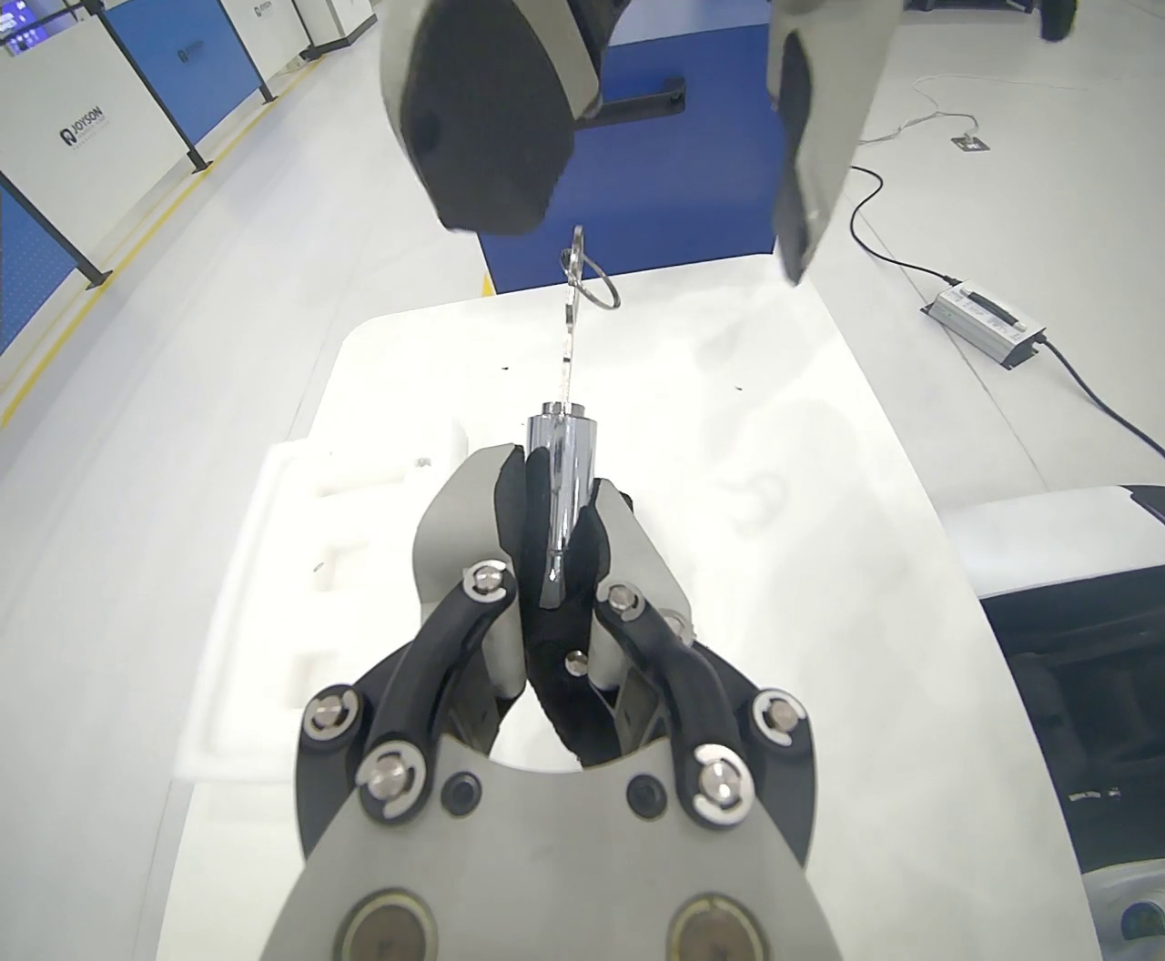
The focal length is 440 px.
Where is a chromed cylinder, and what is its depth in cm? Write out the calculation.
Location: (568, 439)
Edge pixels: (562, 405), (562, 601)
Apparent size = 601 - 405 = 196 px
True size ≈ 5.1 cm
Depth = focal length * true size / apparent size = 440 * 5.1 / 196 = 11.4 cm
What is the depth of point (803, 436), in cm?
38.9
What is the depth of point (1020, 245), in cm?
129.7
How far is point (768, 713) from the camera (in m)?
0.07
